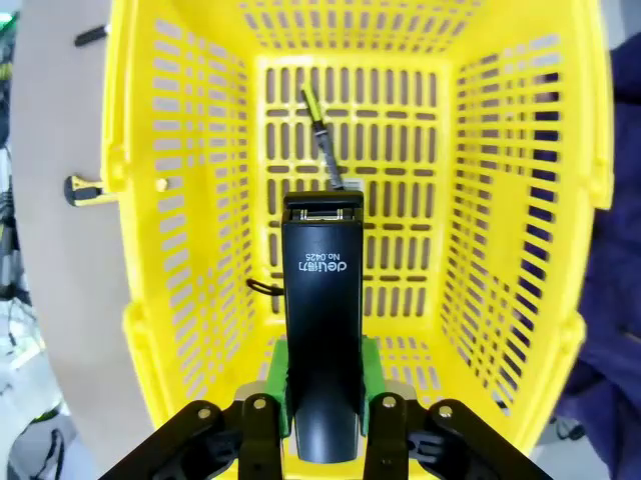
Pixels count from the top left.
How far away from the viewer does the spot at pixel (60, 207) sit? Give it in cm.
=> 36 cm
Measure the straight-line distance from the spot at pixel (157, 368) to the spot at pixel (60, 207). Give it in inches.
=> 12 in
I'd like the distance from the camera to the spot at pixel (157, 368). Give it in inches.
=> 8 in
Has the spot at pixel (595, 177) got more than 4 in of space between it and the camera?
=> Yep
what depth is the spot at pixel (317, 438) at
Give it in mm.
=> 131 mm
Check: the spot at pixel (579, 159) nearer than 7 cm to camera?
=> Nope
